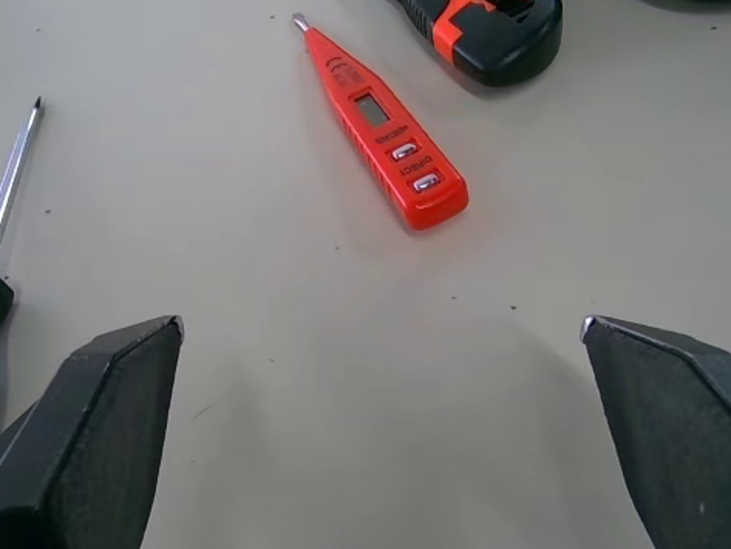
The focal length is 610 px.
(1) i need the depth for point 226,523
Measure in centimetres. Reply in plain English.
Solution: The depth of point 226,523 is 10.9 cm.
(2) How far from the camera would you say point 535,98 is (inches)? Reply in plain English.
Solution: The camera is separated from point 535,98 by 6.5 in.
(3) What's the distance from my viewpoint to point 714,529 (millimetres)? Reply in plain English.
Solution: The camera is separated from point 714,529 by 69 mm.
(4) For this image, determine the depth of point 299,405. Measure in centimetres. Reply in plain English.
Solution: From the lens, point 299,405 is about 12.3 cm away.
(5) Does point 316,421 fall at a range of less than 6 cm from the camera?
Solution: no
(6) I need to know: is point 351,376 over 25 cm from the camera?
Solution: no
